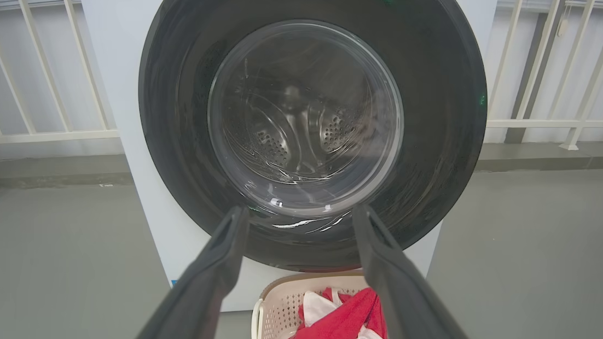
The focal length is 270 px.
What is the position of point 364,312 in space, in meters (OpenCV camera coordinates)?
(0.113, 0.258, 0.464)

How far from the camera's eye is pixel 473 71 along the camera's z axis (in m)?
0.363

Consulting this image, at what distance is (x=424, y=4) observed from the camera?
343 mm

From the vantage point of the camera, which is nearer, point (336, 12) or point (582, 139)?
point (336, 12)

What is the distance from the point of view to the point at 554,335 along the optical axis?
59.1 centimetres

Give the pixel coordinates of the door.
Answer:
(442, 121)

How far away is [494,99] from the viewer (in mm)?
1337

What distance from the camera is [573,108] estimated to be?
4.199 ft

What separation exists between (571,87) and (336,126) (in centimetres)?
148.8

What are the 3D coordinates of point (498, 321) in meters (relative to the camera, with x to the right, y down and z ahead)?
(0.493, 0.380, 0.627)

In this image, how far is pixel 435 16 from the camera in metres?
0.347

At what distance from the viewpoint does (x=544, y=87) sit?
127.5cm

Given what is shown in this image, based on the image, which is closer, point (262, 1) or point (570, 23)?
point (262, 1)

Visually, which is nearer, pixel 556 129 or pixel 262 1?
pixel 262 1

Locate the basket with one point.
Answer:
[278, 317]

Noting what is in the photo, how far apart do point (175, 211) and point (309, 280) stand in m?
0.300

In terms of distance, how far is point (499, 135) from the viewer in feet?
4.577

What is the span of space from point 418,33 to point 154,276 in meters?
0.766

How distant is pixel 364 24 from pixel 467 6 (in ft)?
0.468
